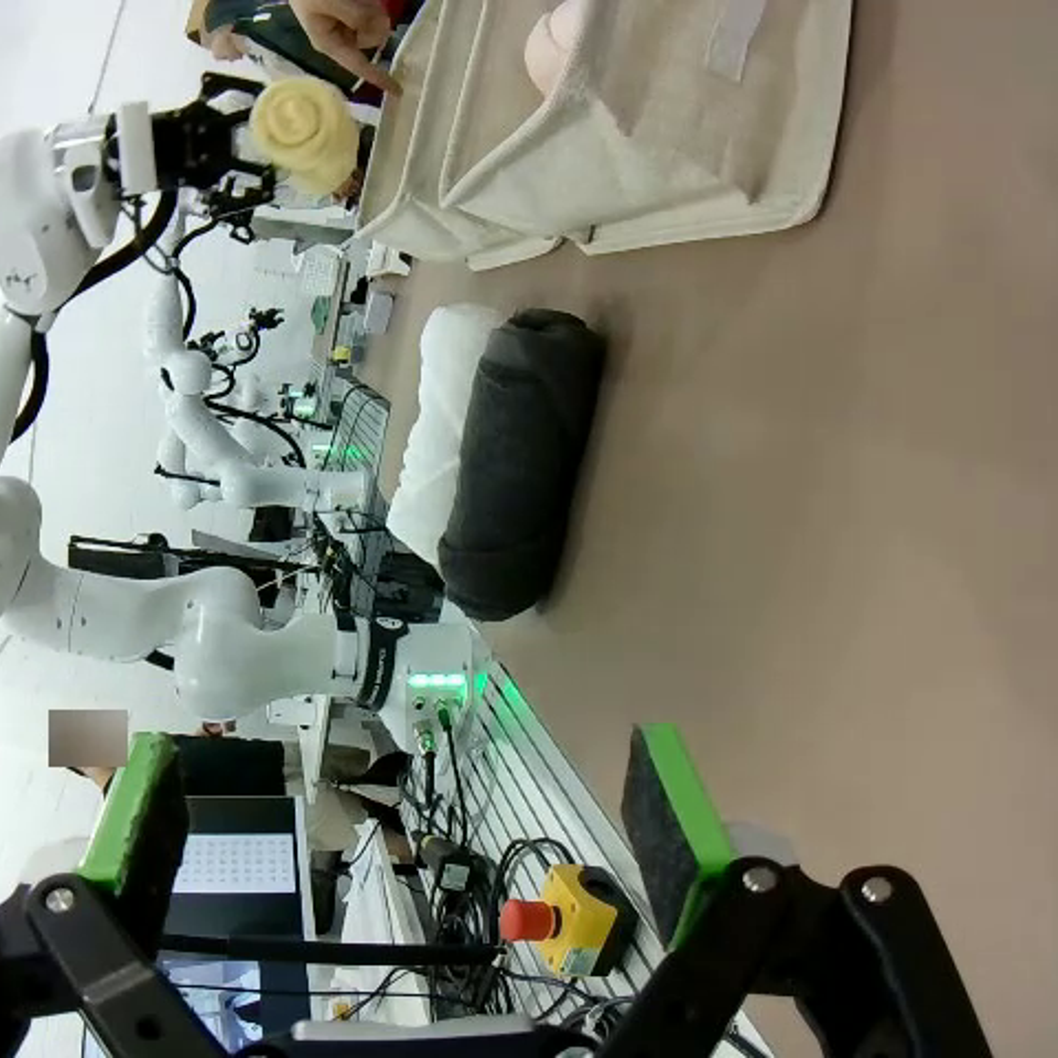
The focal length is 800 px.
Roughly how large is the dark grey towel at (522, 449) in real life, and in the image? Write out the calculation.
True size ≈ 21.0 cm
Edge pixels: (487, 618), (552, 312)
Size in pixels = sqrt((552 - 487)^2 + (618 - 312)^2) = 313 px
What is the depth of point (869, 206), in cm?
27.5
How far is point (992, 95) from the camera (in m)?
0.203
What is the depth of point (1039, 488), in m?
0.194
